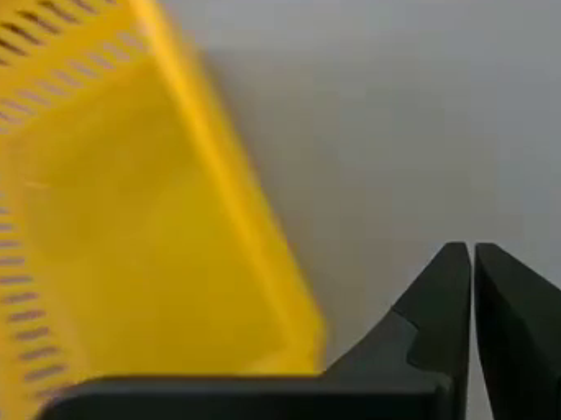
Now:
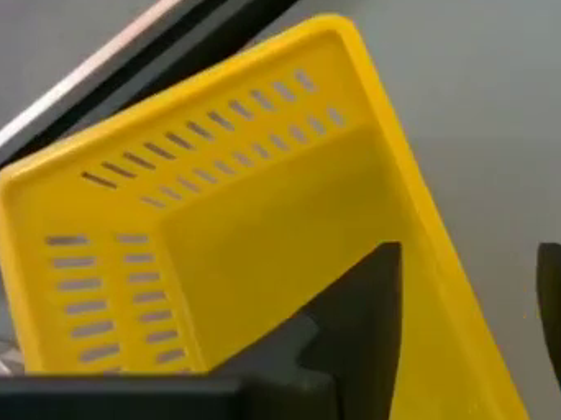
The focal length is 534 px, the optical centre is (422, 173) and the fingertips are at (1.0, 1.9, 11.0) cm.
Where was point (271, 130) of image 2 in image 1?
[68, 56]
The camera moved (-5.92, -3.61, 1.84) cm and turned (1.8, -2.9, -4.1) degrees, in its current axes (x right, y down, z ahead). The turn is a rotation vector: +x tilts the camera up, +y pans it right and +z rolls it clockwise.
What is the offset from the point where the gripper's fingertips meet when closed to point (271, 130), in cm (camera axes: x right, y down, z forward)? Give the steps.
In image 1: (68, 56)
Lens distortion: small
With the camera's turn undone = (68, 56) rotated by (-1.8, 2.9, 4.1) degrees = (116, 54)
Shift in x = 116 - 271 = -155 px
Pixels from centre = 116 - 422 = -306 px
Depth = (focal length * move right - pixels from centre * move ahead) / shift = (534 * (-5.92) - (-306) * 1.84) / (-155) = (-3161.28 - (-563.04)) / (-155) = -2598.24 / (-155) = 16.8 cm
Right of the camera = (x - centre x) * depth / focal length = (271 - 422) * 16.8 / 534 = -4.8 cm
Down from the camera = (y - centre y) * depth / focal length = (130 - 173) * 16.8 / 534 = -1.4 cm
From the fingertips = (right, down, depth) - fingertips = (-4.8, -1.4, 16.8) - (1.0, 1.9, 11.0) = (-5.8, -3.3, 5.8) cm
If I closed now, would that point be between the fingertips? no
